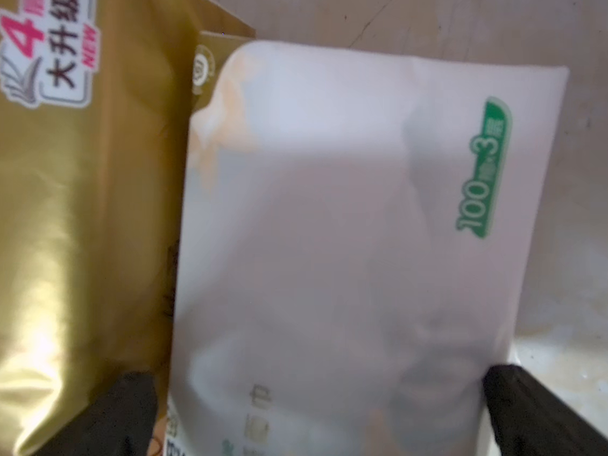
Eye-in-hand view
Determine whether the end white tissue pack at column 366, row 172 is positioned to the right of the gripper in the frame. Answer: Yes
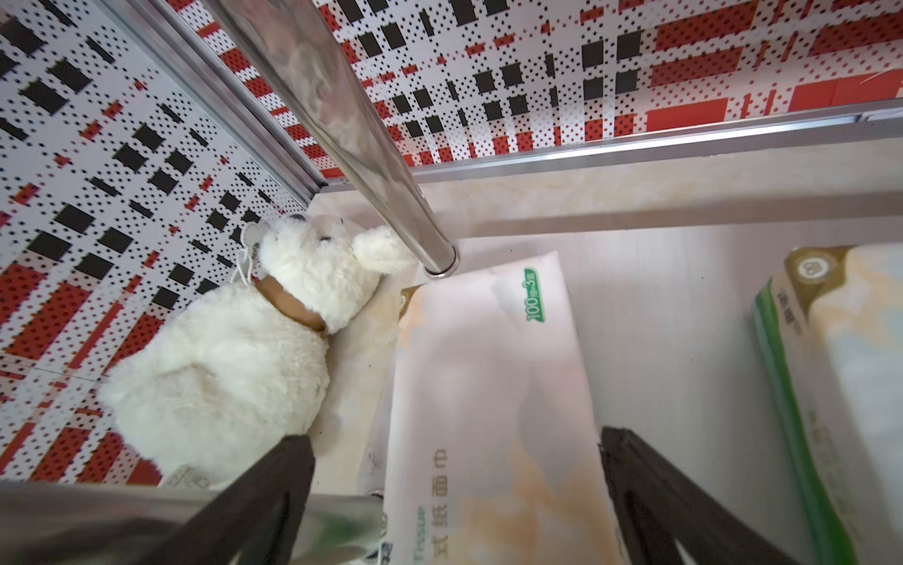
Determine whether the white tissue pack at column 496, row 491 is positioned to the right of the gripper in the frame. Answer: Yes
